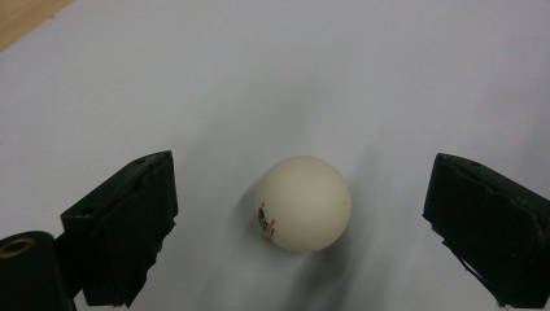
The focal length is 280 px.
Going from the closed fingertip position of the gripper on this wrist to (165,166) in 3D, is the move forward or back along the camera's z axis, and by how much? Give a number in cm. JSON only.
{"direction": "back", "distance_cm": 2.7}

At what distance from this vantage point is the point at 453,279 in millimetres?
123

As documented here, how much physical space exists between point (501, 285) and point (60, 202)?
18.1cm

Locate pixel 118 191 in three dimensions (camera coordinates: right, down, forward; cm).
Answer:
(-3.8, 0.9, 6.8)

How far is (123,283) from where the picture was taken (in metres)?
0.067

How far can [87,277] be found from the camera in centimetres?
6.2

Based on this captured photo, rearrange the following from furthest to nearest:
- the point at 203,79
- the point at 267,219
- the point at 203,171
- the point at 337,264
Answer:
the point at 203,79
the point at 203,171
the point at 337,264
the point at 267,219

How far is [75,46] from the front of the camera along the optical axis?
194 millimetres

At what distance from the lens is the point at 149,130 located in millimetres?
162

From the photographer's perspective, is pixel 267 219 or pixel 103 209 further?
pixel 267 219

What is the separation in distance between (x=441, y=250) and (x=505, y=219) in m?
0.074

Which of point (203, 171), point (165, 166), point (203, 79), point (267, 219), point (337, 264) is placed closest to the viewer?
point (165, 166)

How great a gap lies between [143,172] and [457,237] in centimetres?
9.0

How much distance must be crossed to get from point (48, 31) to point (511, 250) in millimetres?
280

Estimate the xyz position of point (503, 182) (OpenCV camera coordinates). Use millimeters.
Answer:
(58, 7, 71)

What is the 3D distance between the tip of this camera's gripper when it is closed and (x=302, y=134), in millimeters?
49

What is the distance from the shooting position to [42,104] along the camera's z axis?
172 millimetres

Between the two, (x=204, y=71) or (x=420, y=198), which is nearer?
(x=420, y=198)

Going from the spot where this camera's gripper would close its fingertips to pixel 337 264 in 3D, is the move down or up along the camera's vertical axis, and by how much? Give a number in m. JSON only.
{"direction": "down", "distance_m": 0.042}

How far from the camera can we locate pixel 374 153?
15.2 cm

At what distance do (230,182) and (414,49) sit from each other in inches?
5.77

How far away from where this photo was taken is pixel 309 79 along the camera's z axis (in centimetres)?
17.5

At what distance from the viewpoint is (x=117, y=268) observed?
0.064 m

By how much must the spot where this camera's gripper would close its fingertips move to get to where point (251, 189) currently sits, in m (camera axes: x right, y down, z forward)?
(-0.022, 0.010, 0.031)

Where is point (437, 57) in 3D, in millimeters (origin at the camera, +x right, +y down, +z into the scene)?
(105, -63, 180)

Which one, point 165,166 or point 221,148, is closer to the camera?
point 165,166

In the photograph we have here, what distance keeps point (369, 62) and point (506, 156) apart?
0.303 feet
